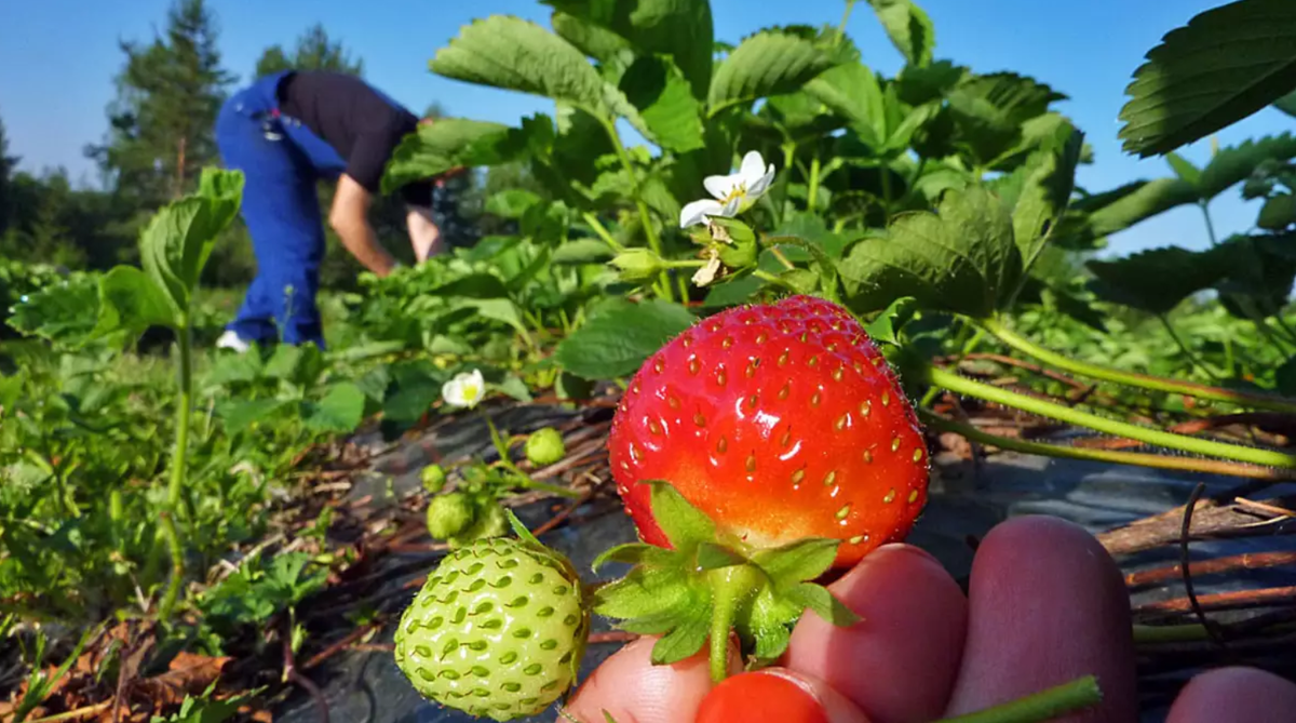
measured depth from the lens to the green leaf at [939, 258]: 29.5 centimetres
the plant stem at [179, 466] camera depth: 42.4 centimetres
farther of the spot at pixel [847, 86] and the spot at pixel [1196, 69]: the spot at pixel [847, 86]
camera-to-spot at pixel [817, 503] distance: 22.5 centimetres
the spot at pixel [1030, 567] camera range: 23.0 centimetres
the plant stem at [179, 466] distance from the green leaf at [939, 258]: 31.8 centimetres
